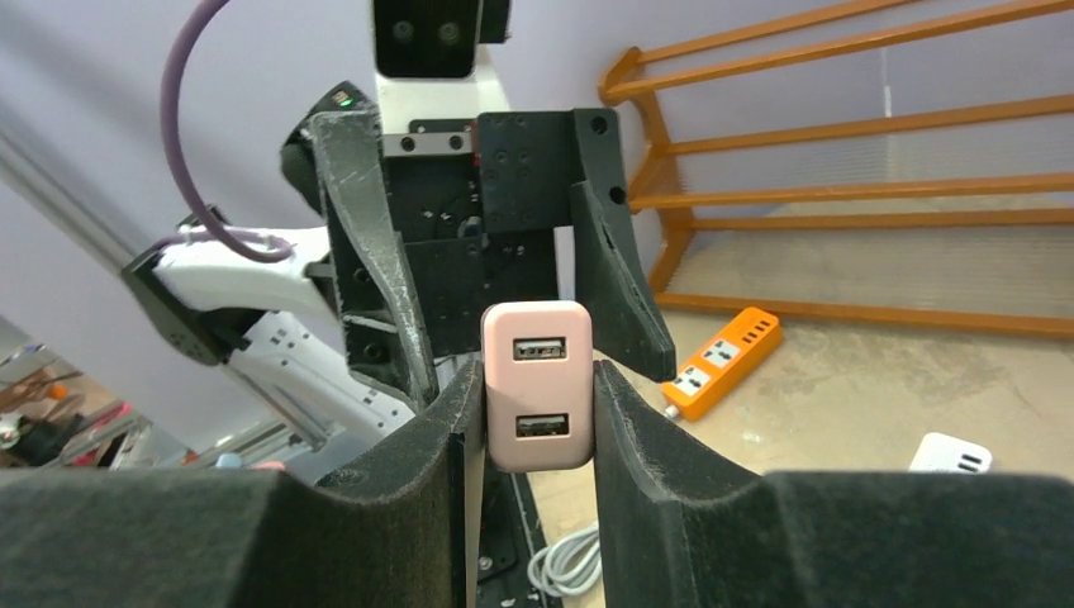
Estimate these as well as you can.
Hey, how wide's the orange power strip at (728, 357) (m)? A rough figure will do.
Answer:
0.06
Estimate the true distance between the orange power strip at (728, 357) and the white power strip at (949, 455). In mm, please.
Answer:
228
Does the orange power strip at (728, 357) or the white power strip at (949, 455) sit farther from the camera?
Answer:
orange power strip
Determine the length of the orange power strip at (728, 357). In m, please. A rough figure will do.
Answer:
0.16
